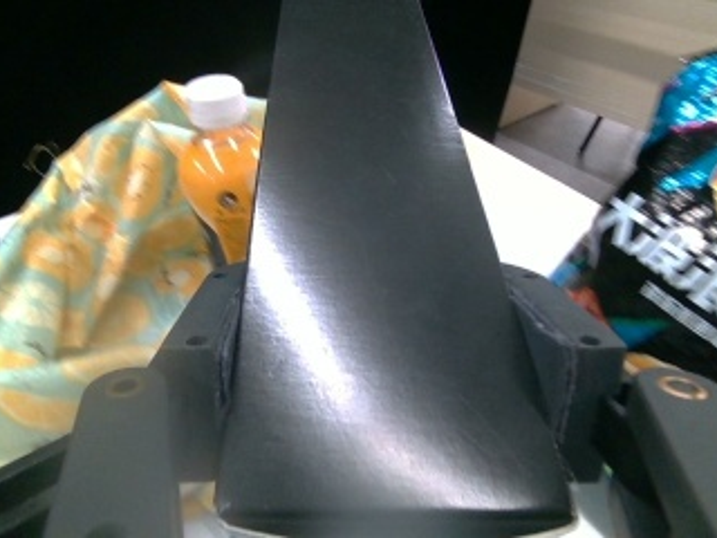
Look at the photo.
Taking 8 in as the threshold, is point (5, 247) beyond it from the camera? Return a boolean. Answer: True
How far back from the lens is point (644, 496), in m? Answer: 0.063 m.
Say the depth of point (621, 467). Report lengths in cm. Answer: 6.8 cm.
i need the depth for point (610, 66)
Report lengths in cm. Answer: 143.3 cm.
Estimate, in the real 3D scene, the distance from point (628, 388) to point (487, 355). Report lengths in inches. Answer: 0.8 in.
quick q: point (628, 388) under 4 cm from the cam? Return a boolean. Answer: False
